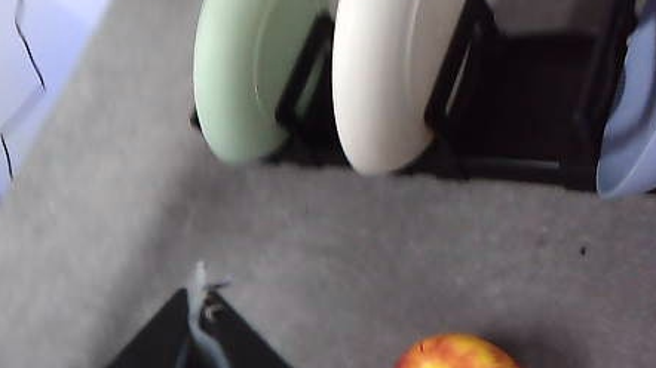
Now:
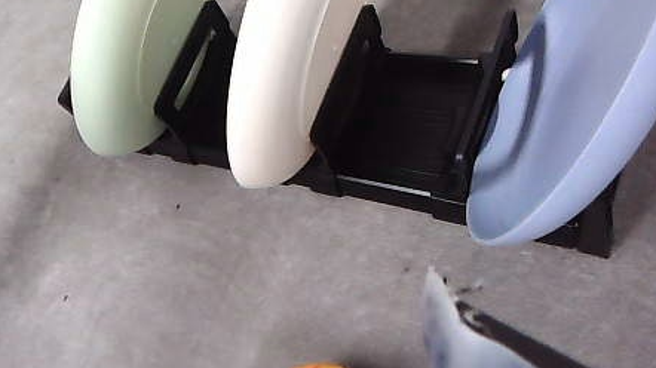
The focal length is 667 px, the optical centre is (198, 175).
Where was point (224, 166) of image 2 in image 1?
[346, 163]
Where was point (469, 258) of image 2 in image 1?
[609, 226]
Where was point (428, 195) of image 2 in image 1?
[557, 165]
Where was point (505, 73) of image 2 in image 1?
[628, 38]
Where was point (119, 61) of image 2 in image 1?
[238, 70]
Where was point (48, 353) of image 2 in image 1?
hidden
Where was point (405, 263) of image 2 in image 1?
[540, 237]
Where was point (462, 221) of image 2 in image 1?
[594, 185]
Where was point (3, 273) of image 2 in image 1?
[152, 285]
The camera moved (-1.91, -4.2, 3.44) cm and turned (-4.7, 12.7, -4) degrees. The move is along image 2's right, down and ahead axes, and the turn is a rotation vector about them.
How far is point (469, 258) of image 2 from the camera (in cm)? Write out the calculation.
In image 1: (609, 226)
Lens distortion: small
Without the rotation = (609, 226) rotated by (4.7, -12.7, 4) degrees = (424, 189)
Parallax in y = 189 - 258 = -69 px
Pixels from centre = 189 - 175 = 14 px
Depth = (focal length · move down - pixels from centre · move ahead) / parallax = (667 · (-4.2) - 14 · 3.44) / (-69) = (-2801.4 - 48.16) / (-69) = -2849.56 / (-69) = 41.3 cm
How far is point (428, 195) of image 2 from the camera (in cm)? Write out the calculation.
In image 1: (557, 165)
Lens distortion: small
Without the rotation = (557, 165) rotated by (4.7, -12.7, 4) degrees = (387, 131)
Parallax in y = 131 - 195 = -64 px
Pixels from centre = 131 - 175 = -44 px
Depth = (focal length · move down - pixels from centre · move ahead) / parallax = (667 · (-4.2) - (-44) · 3.44) / (-64) = (-2801.4 - (-151.36)) / (-64) = -2650.04 / (-64) = 41.4 cm
